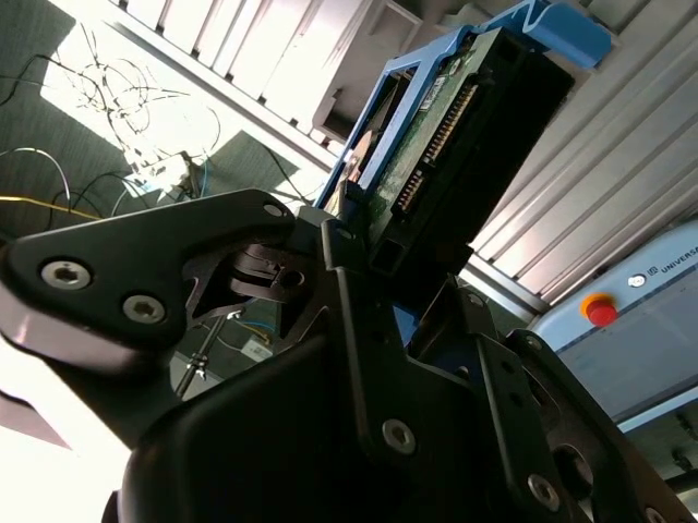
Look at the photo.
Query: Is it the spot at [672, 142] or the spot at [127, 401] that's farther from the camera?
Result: spot at [672, 142]
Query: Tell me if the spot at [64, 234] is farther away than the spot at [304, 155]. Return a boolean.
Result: false
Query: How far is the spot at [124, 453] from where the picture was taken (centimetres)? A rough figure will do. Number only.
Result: 6
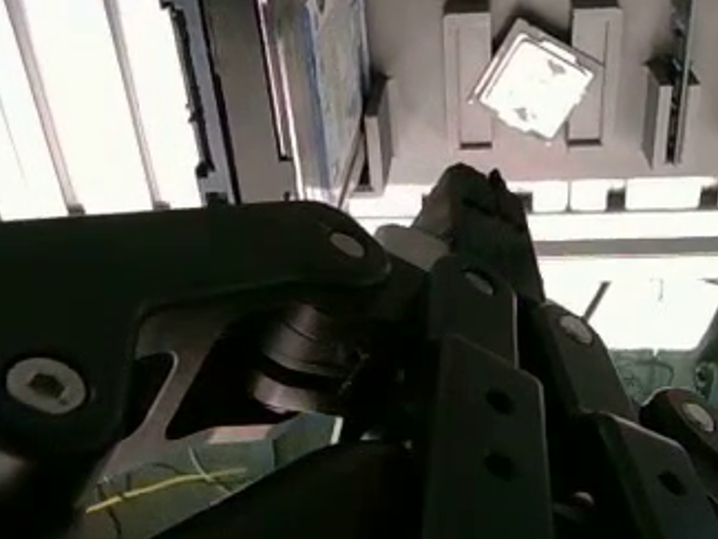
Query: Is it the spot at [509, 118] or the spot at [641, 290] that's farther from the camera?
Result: spot at [641, 290]
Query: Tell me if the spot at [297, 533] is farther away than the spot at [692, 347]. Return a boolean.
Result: false
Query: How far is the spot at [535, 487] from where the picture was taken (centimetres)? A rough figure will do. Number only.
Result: 8
